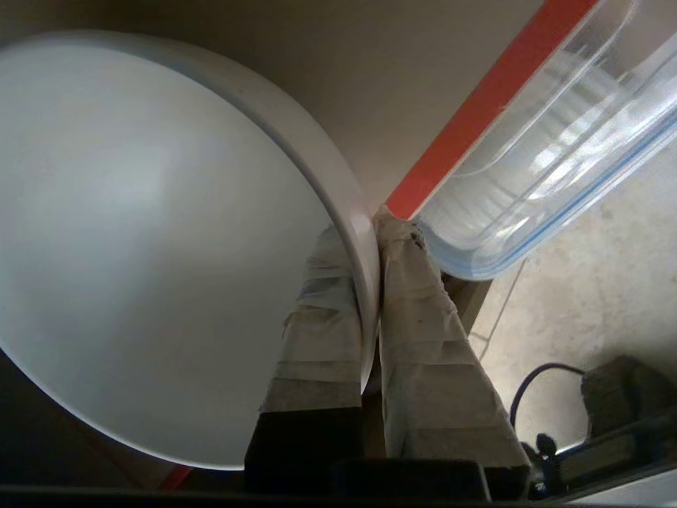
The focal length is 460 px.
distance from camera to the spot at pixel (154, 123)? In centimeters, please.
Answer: Roughly 13.9cm from the viewpoint.
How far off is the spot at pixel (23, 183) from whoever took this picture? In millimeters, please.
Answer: About 134mm.
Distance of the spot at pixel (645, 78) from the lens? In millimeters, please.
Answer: The depth is 267mm.
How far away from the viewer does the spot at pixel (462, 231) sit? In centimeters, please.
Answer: Around 36.5cm.
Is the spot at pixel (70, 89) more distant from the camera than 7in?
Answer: Nope
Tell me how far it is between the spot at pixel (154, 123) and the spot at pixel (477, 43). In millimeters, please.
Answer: 97mm
